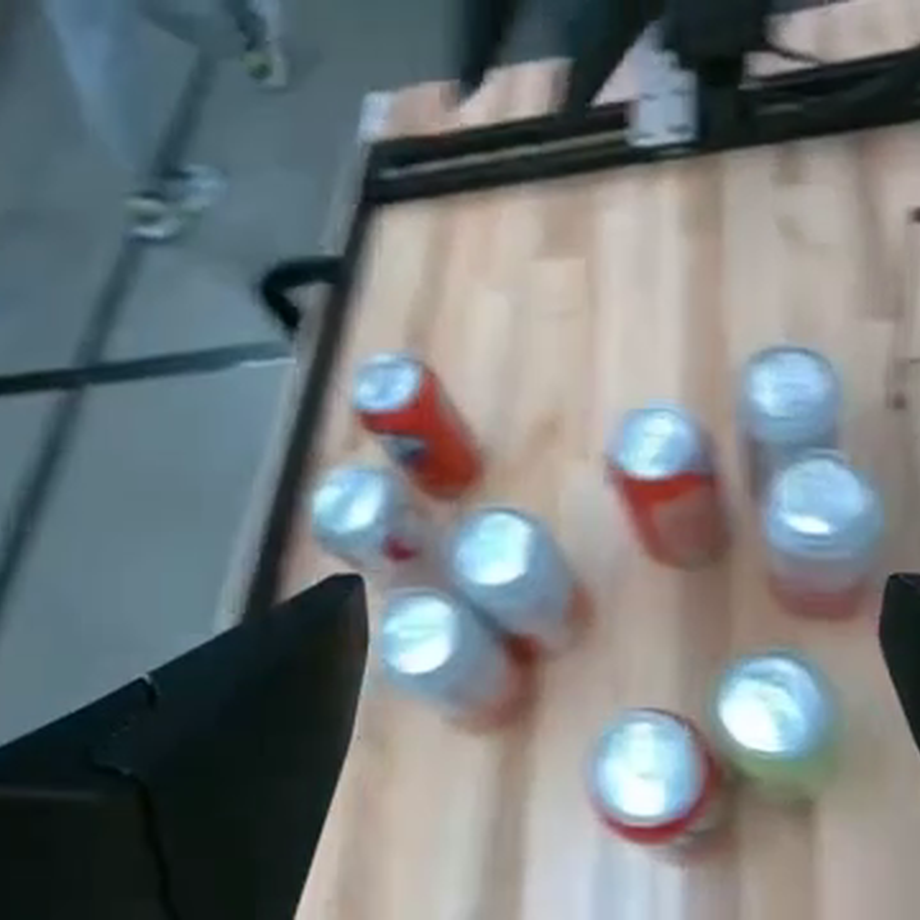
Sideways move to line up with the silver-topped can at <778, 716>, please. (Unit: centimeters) 9.8 cm right.
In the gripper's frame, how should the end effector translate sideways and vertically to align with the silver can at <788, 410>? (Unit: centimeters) 12.9 cm right, 7.8 cm down.
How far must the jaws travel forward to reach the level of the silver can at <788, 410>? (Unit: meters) 0.374 m.
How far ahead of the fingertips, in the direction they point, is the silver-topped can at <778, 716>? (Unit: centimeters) 23.4 cm.
